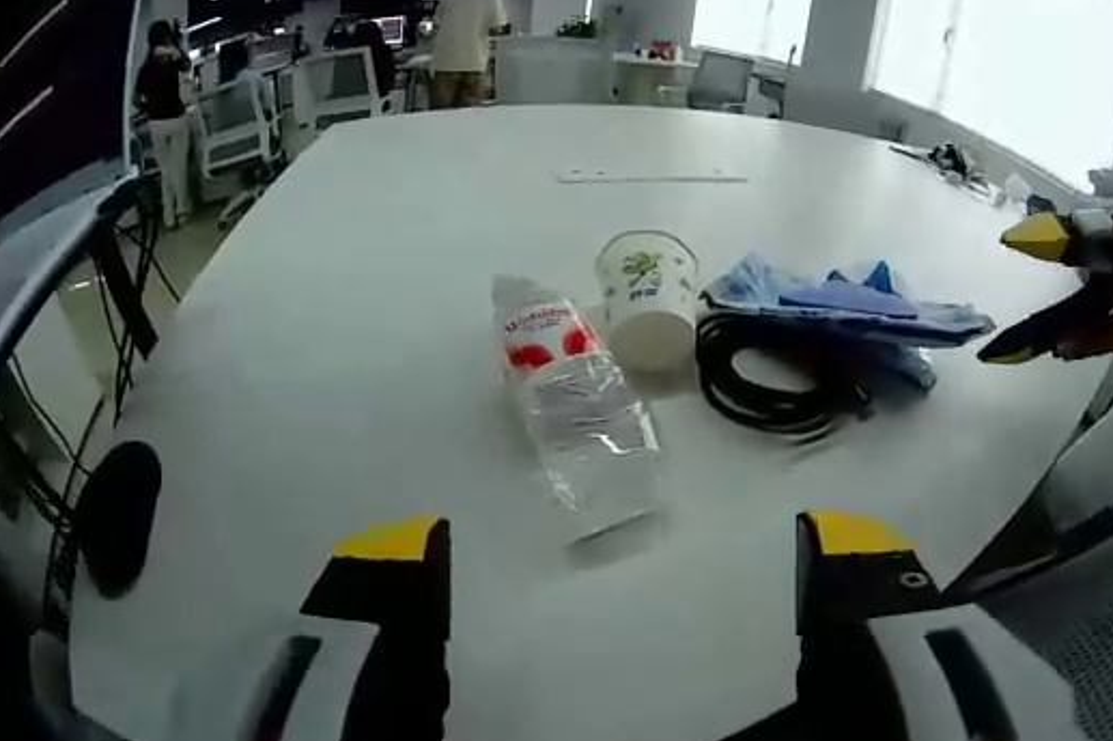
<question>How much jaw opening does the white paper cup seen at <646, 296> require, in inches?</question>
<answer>Roughly 2.3 inches</answer>
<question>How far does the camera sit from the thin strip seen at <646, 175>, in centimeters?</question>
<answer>Roughly 62.5 centimeters</answer>
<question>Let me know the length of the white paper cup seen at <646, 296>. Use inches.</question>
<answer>Roughly 3.8 inches</answer>
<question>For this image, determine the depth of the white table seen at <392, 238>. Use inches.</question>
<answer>Roughly 16.3 inches</answer>
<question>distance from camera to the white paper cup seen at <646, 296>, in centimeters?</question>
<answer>Roughly 26.8 centimeters</answer>
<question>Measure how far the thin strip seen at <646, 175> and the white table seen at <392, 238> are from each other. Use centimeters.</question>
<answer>Roughly 36.2 centimeters</answer>
